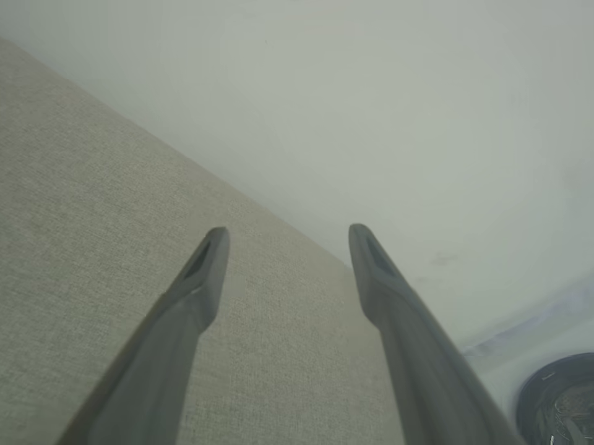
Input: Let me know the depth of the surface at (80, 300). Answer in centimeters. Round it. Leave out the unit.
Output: 19
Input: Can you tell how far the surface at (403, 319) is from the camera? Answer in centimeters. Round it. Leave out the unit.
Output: 7
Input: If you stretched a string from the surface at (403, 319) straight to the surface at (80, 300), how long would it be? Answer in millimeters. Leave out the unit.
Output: 203
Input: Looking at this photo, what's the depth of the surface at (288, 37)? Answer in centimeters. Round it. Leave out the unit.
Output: 49
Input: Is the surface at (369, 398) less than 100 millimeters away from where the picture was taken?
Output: no
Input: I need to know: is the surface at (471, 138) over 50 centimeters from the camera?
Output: yes
